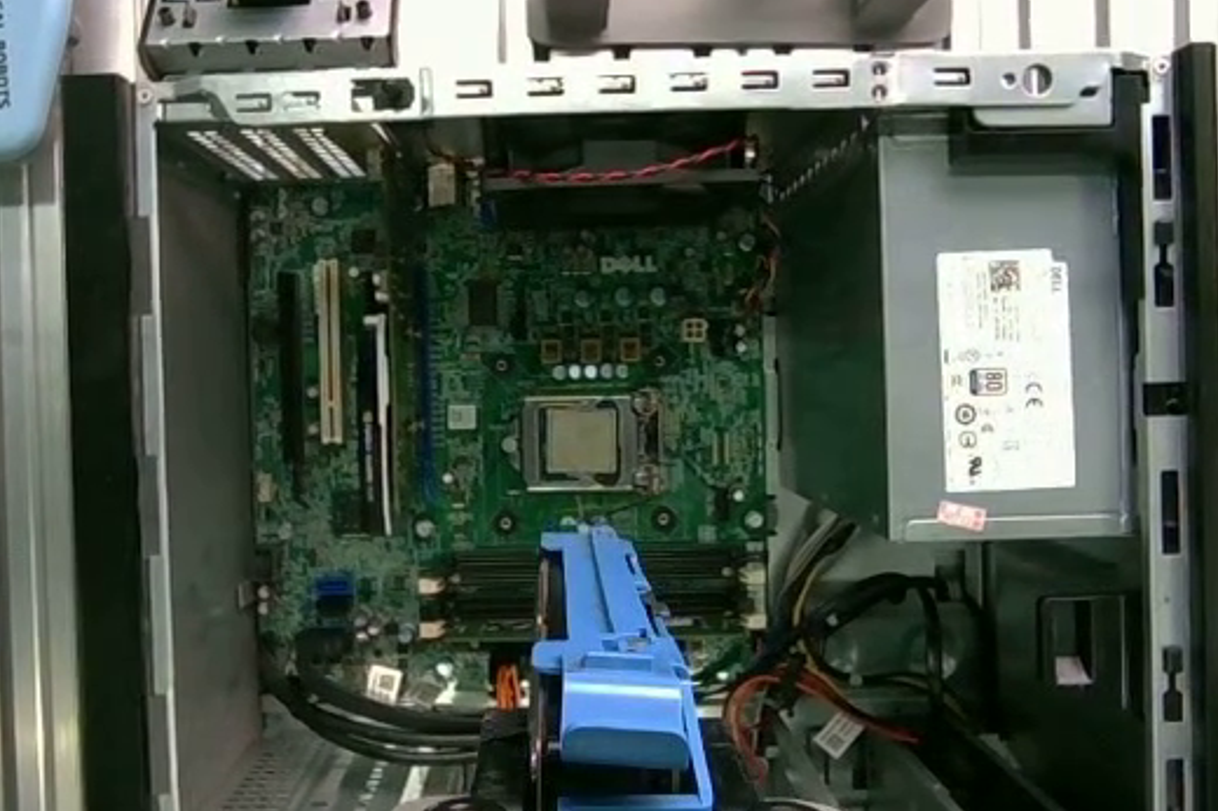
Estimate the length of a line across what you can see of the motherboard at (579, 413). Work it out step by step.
Actual size ≈ 24.2 cm
Edge pixels: (253, 424), (763, 407)
Apparent size = √((763 - 253)² + (424 - 407)²) = 510 px
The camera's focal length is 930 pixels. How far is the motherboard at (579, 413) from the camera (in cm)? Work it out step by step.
Distance = focal length × actual size / apparent size = 930 × 24.2 / 510 = 44.1 cm
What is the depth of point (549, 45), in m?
0.454
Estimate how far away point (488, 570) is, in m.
0.434
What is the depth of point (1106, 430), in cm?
29.8
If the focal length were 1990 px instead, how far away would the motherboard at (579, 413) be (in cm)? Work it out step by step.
Distance = focal length × actual size / apparent size = 1990 × 24.2 / 510 = 94.4 cm
